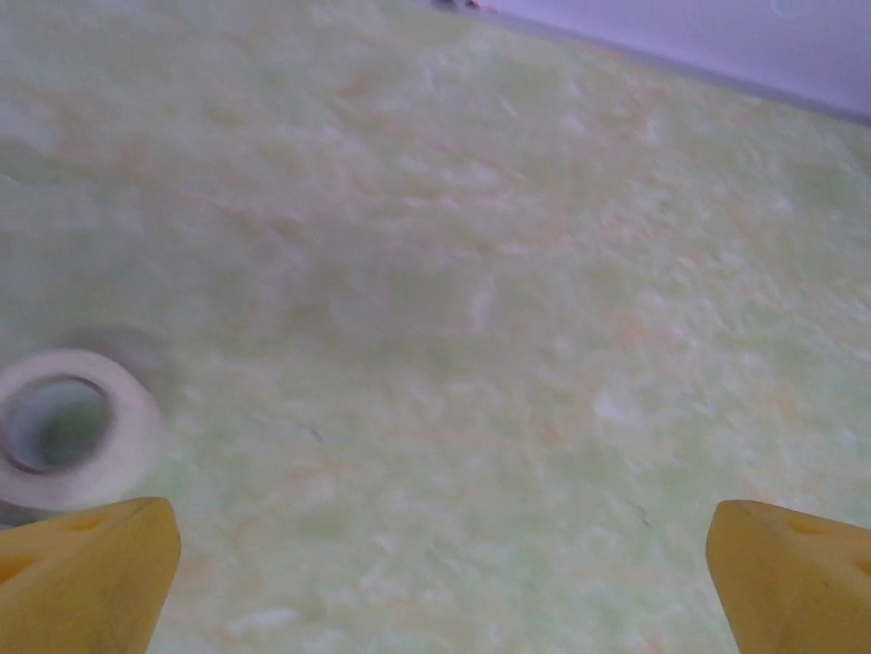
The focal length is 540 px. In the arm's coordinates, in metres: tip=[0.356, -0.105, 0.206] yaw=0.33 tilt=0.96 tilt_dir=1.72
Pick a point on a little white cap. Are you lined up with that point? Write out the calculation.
Little white cap: pixel (68, 429)
Where the gripper would land if lowered vertically: (349, 540)
Gap right in the picture ≈ -0.128 m
Gap up in the picture ≈ 0.041 m
Picture right, in the arm's axes = (cos(yaw), sin(yaw)) = (cos(0.33), sin(0.33)) = (0.946, 0.324)
Picture up, in the arm's axes = (-sin(yaw), cos(yaw)) = (-0.324, 0.946)
Move = gap right * picture right + gap up * picture up = -0.128 * (0.946, 0.324) + 0.041 * (-0.324, 0.946) = (-0.134, -0.003) m
New position = tip + move = (0.356, -0.105) + (-0.134, -0.003) = (0.222, -0.108) m
Length of the move = sqrt((-0.134)^2 + (-0.003)^2) = 0.134 m
Lined up (within 0.02 m)? 0.134 >= 0.02, so no
